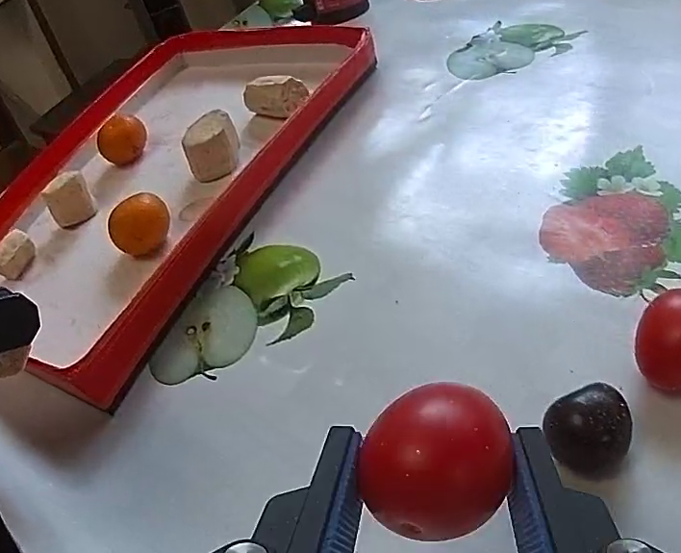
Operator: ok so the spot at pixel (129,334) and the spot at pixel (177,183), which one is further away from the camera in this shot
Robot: The spot at pixel (177,183)
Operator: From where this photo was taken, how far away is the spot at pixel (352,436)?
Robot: 11.5 centimeters
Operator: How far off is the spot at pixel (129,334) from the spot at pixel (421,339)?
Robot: 12.6 centimeters
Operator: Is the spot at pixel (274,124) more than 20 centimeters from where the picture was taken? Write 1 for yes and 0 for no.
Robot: 1
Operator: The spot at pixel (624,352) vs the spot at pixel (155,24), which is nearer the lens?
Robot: The spot at pixel (624,352)
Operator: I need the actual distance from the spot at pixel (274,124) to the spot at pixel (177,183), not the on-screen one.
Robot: 7.3 centimeters
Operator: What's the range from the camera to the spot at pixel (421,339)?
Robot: 22.5 centimeters
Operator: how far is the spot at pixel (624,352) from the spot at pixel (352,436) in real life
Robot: 12.4 centimeters
